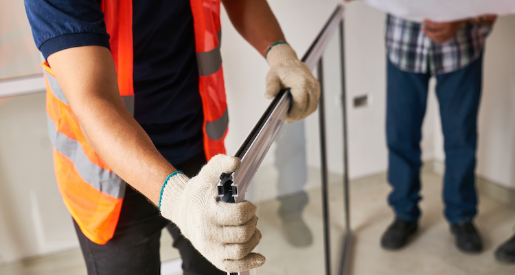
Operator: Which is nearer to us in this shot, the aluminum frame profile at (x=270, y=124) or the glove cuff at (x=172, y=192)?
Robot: The glove cuff
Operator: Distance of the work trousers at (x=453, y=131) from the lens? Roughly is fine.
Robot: 210 centimeters
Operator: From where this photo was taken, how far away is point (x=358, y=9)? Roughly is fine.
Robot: 245 centimeters
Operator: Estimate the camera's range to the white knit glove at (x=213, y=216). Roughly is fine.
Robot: 74 centimeters
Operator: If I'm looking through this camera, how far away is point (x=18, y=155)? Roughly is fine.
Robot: 211 centimeters
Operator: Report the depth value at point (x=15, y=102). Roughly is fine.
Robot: 205 centimeters
